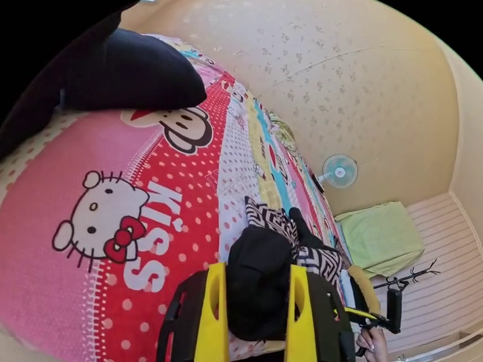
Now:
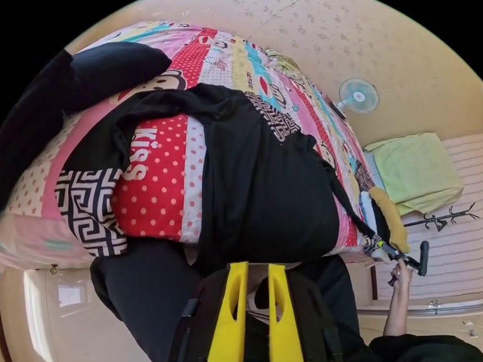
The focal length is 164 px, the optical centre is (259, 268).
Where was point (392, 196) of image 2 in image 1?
[357, 263]
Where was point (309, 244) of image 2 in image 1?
hidden
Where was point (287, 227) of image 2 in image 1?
hidden
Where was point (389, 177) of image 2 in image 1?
[355, 246]
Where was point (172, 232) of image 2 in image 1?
out of view
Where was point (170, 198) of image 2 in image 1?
hidden
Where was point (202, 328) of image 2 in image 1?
on the gripper
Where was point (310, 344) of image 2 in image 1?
on the gripper
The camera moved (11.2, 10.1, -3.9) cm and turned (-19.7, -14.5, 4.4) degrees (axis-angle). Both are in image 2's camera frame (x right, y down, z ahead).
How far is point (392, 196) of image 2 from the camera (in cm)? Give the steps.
Same point in image 1: (357, 263)
Lens distortion: too large to triangulate
Depth by eye ≈ 157.0 cm
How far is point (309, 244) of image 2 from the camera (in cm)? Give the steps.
Same point in image 1: hidden, so can't triangulate
Depth by eye ≈ 40.8 cm
